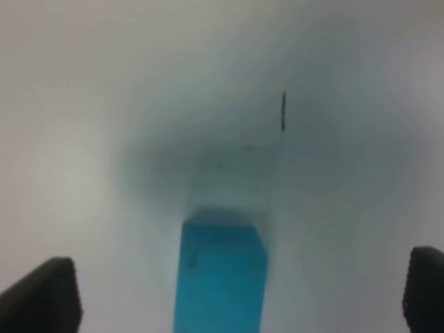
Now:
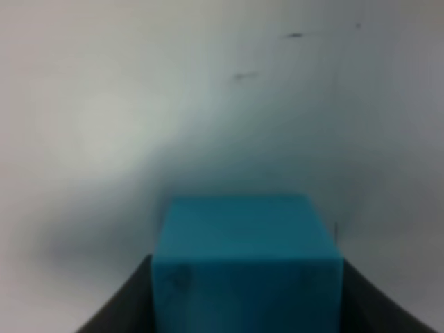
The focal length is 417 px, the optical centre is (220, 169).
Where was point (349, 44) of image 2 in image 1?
[276, 155]
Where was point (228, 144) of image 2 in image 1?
[211, 202]
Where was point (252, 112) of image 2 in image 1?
[225, 186]
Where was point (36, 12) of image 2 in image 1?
[115, 128]
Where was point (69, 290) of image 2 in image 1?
[114, 281]
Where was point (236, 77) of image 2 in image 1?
[218, 167]
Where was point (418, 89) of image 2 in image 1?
[311, 180]
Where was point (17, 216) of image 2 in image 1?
[89, 236]
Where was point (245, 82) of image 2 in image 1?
[222, 170]
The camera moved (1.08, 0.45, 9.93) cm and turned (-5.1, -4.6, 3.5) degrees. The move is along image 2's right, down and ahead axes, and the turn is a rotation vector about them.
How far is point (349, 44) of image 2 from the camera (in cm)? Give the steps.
Match in image 1: (276, 155)
Lens distortion: small
Corrected for the turn = (276, 155) rotated by (5.1, 4.6, -3.5) degrees = (309, 113)
Disparity in y = 113 - 44 = 69 px
Pixels from centre = 113 - 169 = -56 px
Depth = (focal length * move down - pixels from centre * move ahead) / disparity = (417 * 0.45 - (-56) * 9.93) / 69 = (187.65 - (-556.08)) / 69 = 743.73 / 69 = 10.8 cm
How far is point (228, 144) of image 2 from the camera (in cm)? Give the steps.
Match in image 1: (211, 202)
Lens distortion: small
Corrected for the turn = (211, 202) rotated by (5.1, 4.6, -3.5) degrees = (245, 164)
Disparity in y = 164 - 144 = 20 px
Pixels from centre = 164 - 169 = -5 px
Depth = (focal length * move down - pixels from centre * move ahead) / disparity = (417 * 0.45 - (-5) * 9.93) / 20 = (187.65 - (-49.65)) / 20 = 237.3 / 20 = 11.9 cm
